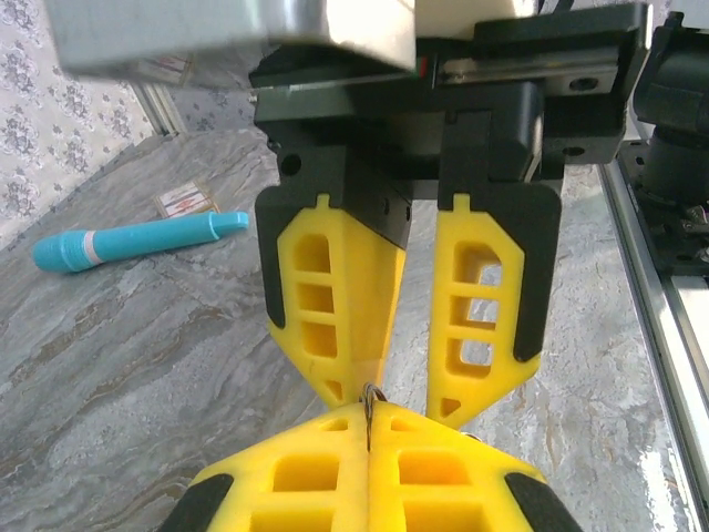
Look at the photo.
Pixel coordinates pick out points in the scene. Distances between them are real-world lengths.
The direct distance between the point at (109, 463) and the point at (369, 208) works out to 29.6 centimetres.
Straight-line distance, the point at (259, 213) to the point at (88, 163): 73.2 centimetres.
The distance between the lens and the point at (109, 463) is 30.2 centimetres.
The z-distance from the camera to the point at (602, 307) is 32.1 centimetres.
From where the picture was taken, the point at (88, 163) is about 69.9 centimetres away.
Of the point at (248, 119) and the point at (259, 213), the one farther from the camera is the point at (248, 119).
